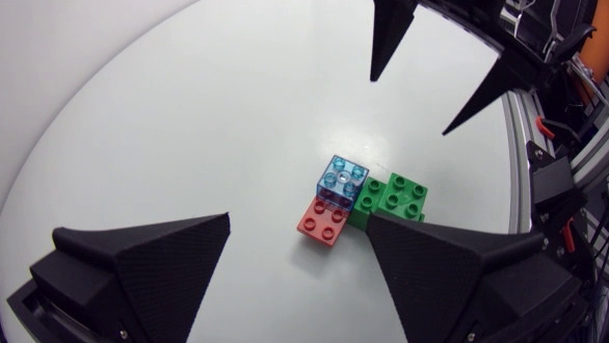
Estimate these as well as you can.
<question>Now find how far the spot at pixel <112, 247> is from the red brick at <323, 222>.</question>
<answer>6.1 inches.</answer>
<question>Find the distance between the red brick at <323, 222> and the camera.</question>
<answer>7.1 inches.</answer>
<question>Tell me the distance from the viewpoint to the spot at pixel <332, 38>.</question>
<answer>14.7 inches.</answer>
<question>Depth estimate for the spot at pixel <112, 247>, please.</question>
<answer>1.6 inches.</answer>
